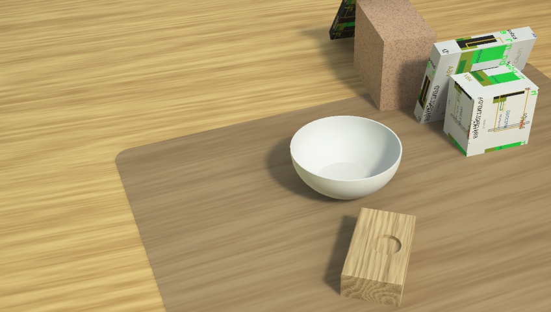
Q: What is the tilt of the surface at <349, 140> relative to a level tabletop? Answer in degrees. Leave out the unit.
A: 56
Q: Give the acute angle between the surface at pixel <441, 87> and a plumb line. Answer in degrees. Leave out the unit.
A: 15
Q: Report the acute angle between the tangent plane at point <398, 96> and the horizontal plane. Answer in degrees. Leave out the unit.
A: 90
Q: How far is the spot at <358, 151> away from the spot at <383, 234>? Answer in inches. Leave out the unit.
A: 4.5
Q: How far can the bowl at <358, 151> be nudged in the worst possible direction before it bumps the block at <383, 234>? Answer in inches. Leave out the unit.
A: 0.6
